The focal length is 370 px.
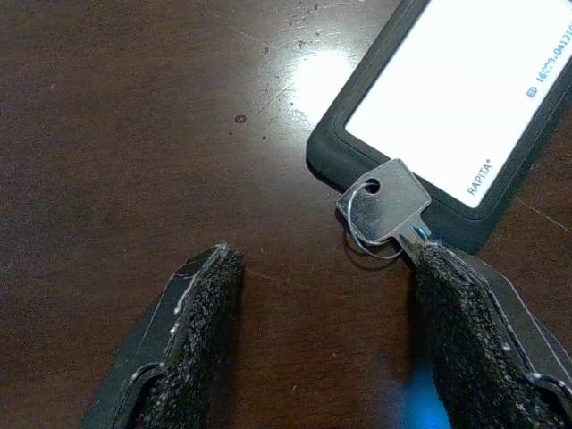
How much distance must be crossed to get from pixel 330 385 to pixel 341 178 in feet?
0.203

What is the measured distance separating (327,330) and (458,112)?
0.258ft

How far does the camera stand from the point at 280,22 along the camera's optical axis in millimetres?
135

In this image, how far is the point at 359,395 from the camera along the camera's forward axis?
10.3cm

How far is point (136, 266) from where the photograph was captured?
0.116 metres

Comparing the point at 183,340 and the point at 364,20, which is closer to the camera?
the point at 183,340

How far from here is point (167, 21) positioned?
0.459ft

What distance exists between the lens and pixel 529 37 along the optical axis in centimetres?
11.6

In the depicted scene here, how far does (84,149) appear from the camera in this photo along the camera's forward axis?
12.9cm

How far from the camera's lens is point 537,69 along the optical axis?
0.373 ft

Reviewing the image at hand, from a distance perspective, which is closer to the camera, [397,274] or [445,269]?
[445,269]

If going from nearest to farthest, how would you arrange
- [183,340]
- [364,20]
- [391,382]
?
[183,340] < [391,382] < [364,20]

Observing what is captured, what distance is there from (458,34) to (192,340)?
0.121 metres

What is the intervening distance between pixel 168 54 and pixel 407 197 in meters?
0.102

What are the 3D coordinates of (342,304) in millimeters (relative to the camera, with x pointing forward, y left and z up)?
(110, -16, -27)

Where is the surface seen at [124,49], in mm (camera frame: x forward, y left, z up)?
(139, 63, 63)

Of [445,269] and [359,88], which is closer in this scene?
[445,269]

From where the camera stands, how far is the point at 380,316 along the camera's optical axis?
108 mm

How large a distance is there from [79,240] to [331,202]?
84mm

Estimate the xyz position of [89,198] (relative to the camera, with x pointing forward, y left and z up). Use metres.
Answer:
(0.124, 0.068, 0.005)

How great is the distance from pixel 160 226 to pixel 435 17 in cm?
11.5

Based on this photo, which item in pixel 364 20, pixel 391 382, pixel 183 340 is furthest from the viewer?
pixel 364 20

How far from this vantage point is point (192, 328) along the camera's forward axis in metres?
0.075
